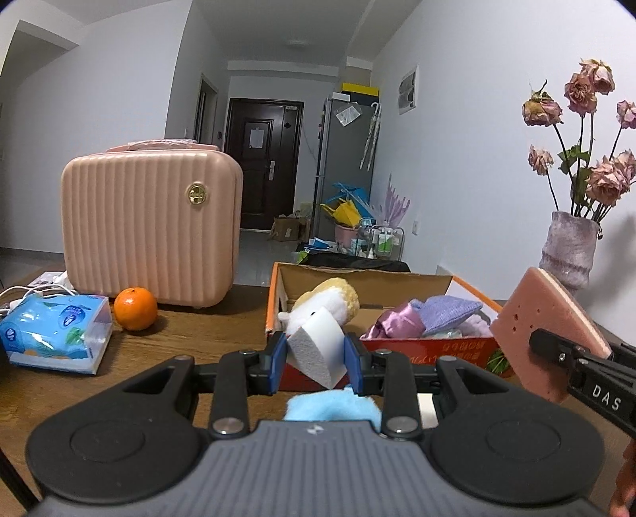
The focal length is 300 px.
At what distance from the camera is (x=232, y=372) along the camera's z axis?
3.41 inches

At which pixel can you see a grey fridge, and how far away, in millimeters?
[346, 159], 2828 millimeters

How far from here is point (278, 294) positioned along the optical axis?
38.3 centimetres

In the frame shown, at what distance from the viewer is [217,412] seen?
0.065 m

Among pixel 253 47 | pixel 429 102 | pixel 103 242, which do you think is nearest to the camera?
pixel 103 242

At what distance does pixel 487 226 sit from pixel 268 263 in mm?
2388

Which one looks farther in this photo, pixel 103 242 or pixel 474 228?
pixel 474 228

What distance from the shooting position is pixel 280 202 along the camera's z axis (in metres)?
4.637

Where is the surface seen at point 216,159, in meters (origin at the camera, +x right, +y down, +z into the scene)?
(-0.131, -0.140, 0.357)

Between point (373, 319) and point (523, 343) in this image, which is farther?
point (373, 319)

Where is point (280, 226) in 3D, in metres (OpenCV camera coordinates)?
(-0.513, -0.551, 4.135)

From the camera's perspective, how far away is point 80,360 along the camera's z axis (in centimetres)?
22.7

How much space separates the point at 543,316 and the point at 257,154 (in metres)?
4.682

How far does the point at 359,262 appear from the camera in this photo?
1.243 metres

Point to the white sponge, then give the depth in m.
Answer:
(318,350), 0.139 m

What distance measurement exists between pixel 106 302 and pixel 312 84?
4701mm

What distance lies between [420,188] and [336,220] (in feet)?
3.538

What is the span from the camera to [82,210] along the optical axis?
13.45 inches

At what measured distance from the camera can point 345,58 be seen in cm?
313.7
